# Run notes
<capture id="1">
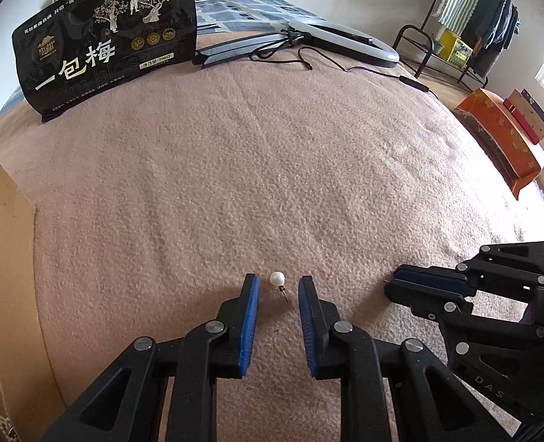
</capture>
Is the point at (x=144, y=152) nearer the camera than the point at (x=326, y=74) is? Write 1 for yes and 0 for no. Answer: 1
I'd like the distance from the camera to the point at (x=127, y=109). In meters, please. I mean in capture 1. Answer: Approx. 0.189 m.
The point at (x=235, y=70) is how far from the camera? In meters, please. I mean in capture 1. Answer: Approx. 0.244 m.
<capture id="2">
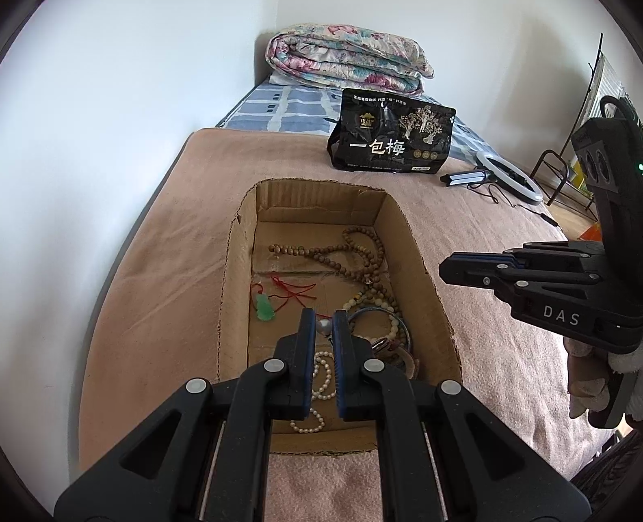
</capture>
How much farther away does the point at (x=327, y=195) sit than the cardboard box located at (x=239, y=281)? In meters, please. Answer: Approx. 0.075 m.
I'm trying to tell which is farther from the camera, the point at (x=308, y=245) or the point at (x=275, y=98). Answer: The point at (x=275, y=98).
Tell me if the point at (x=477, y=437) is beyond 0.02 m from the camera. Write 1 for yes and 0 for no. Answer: 1
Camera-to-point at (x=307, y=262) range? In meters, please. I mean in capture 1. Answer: Approx. 0.141 m.
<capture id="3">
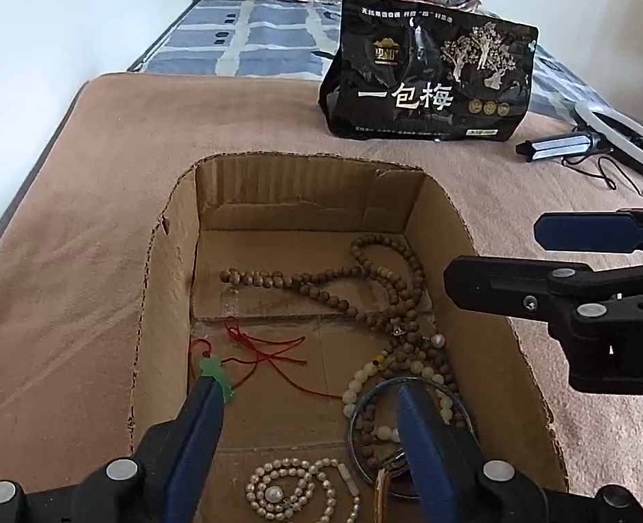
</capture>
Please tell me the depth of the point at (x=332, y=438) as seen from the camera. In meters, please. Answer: Approx. 0.207 m.
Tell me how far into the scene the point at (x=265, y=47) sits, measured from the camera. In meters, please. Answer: Approx. 0.639 m.
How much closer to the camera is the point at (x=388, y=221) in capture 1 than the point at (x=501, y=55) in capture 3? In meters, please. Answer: 0.236 m.
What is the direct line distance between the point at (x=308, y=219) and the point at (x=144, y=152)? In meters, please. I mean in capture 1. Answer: Approx. 0.139 m.
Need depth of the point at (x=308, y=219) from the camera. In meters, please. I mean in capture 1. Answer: Approx. 0.156 m.
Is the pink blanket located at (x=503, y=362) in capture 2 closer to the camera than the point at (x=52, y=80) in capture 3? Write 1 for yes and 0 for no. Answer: 1
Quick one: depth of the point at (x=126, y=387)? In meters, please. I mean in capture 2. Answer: Approx. 0.161 m.
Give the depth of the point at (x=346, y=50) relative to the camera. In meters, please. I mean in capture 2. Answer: Approx. 0.763 m.
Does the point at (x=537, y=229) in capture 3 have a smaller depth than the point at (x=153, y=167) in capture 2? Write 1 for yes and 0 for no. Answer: 1
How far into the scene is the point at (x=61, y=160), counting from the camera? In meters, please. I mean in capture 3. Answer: Approx. 0.344 m.
